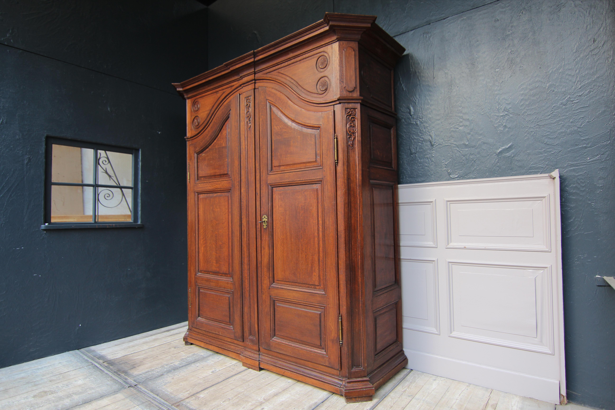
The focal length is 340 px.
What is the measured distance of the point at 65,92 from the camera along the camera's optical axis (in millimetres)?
2918

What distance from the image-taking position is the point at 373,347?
7.13ft

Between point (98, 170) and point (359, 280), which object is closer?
point (359, 280)

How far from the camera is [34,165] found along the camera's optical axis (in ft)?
9.00

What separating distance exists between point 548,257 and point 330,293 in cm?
133

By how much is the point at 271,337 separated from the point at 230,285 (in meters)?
0.55

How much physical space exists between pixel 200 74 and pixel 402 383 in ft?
9.83

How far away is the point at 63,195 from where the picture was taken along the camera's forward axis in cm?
294

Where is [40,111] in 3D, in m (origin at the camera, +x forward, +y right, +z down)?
(2.78, -2.20, -0.77)

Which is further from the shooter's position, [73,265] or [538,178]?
[73,265]

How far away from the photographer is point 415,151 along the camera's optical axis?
251cm

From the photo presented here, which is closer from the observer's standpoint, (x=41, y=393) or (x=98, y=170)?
(x=41, y=393)

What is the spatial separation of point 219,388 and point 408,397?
121 cm

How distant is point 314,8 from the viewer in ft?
10.1

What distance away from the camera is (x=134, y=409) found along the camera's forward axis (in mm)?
2006

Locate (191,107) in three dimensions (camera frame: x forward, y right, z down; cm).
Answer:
(309, -106, -90)

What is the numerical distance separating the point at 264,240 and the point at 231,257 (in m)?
0.41

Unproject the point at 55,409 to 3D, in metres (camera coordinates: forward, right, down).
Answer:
(2.03, -1.52, 1.23)

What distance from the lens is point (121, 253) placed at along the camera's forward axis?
322 cm

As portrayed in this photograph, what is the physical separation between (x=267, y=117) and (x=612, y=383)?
2.65 meters

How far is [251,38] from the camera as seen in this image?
3.61 metres
